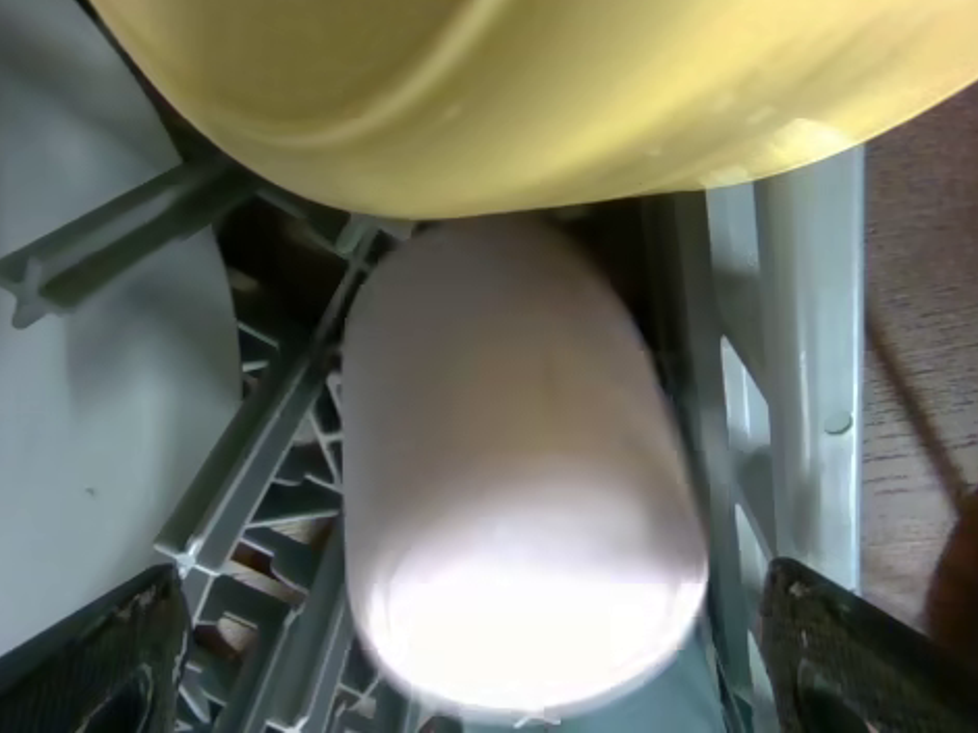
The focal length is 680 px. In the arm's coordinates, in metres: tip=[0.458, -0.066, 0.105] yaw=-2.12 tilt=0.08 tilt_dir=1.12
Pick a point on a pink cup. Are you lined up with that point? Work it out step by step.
Pink cup: at (509, 464)
Where the gripper would land: (476, 567)
Offset right in the image ≈ 0.003 m
Offset up in the image ≈ 0.014 m
Image right, in the arm's axes = (cos(yaw), sin(yaw)) = (cos(-2.12), sin(-2.12)) = (-0.522, -0.853)
Image up, in the arm's axes = (-sin(yaw), cos(yaw)) = (0.853, -0.522)
Move = offset right × image right + offset up × image up = 0.003 × (-0.522, -0.853) + 0.014 × (0.853, -0.522) = (0.010, -0.010) m
Goal = tip + move = (0.458, -0.066) + (0.010, -0.010) = (0.468, -0.076) m
Distance to move = √(0.010² + (-0.010)²) = 0.014 m
Lined up (within 0.02 m)? 0.014 < 0.02, so yes
